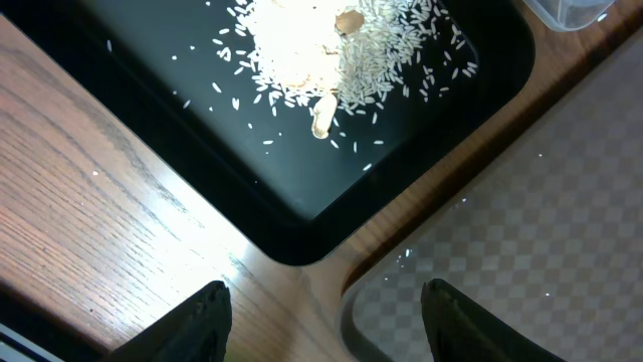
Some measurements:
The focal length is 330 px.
Q: I need to point straight at the black tray @ (151, 111). How much left/right, how much up/down?
A: left: 104 millimeters / up: 24 millimeters
Q: Left/right offset of the rice scraps @ (332, 40) with respect to the end effector?
A: right: 5 millimeters
Q: How far should the end effector advance along its axis to be level with the rice scraps @ (332, 40)?
A: approx. 139 millimeters
